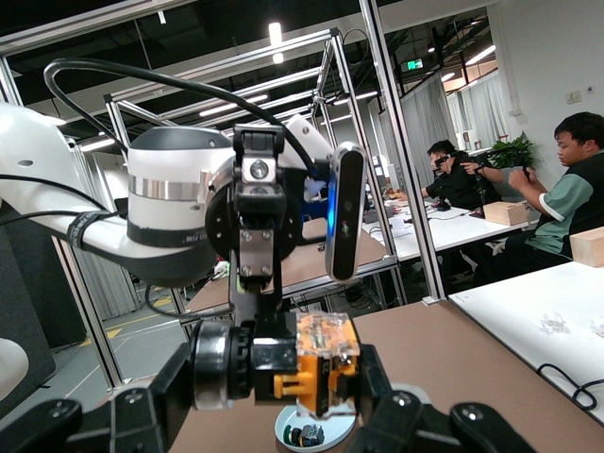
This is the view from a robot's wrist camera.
Prompt: Is the switch seen at [311, 369] at less than 6 centimeters from the camera?
Response: no

Prompt: Can you tell if the spot at pixel [170, 425] is more than 30 centimeters away from the camera?
Response: no

Prompt: Seen from the camera, which is farther off, the spot at pixel [82, 289] or the spot at pixel [398, 416]?
Response: spot at pixel [82, 289]

Prompt: What distance separates the spot at pixel [538, 275] from the camera (centimeters)? Leave out the unit.
Response: 122.2

